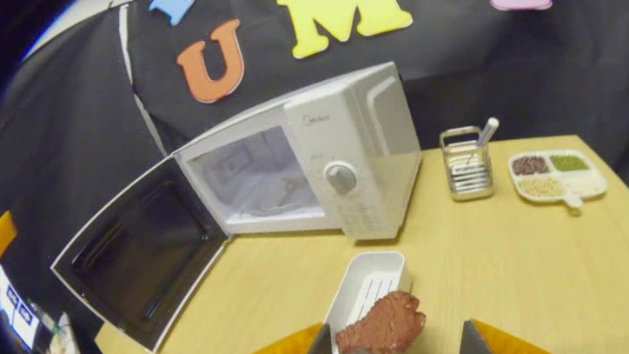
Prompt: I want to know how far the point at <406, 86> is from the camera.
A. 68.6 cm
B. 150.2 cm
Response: A.

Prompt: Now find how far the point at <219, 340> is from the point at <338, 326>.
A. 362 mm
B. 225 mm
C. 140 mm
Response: B.

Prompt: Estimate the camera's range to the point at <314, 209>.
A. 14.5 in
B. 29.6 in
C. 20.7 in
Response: C.

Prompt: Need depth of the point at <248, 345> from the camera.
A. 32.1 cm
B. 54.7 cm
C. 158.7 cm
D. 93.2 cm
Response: A.

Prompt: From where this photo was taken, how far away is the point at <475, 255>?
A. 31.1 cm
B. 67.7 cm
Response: A.

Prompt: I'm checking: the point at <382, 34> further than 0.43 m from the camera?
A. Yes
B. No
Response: A.

